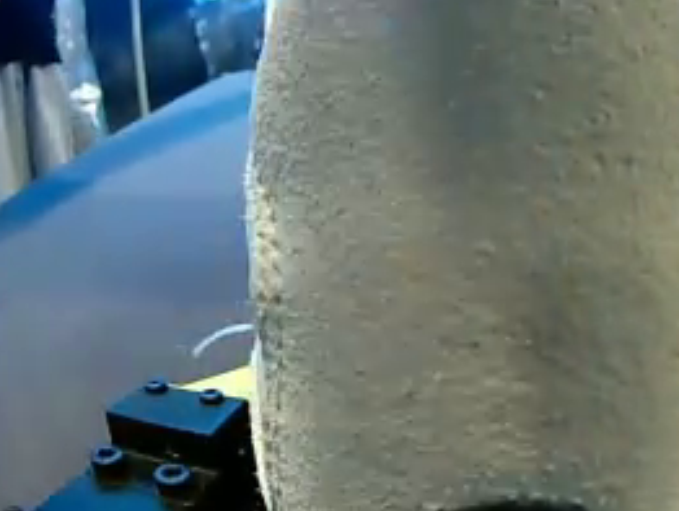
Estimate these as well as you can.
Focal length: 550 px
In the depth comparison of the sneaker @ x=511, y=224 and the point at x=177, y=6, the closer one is the sneaker @ x=511, y=224.
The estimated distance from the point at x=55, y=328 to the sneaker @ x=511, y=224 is 0.216 metres.
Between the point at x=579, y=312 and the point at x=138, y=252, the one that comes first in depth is the point at x=579, y=312.
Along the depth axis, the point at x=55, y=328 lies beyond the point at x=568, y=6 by 0.163 metres.
